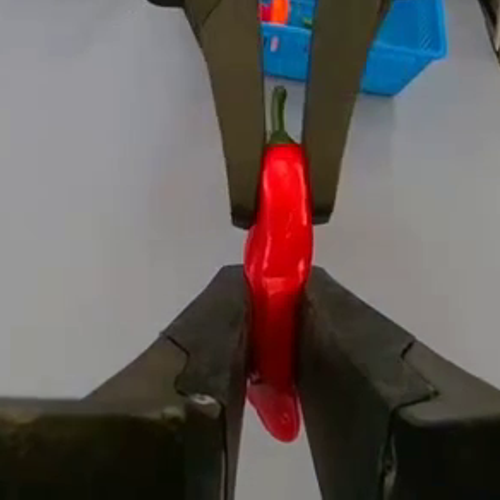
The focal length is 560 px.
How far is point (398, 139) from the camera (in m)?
0.386
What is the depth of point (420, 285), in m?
0.329
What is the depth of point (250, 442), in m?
0.276
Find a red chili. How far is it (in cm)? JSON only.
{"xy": [279, 235], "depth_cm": 9.6}
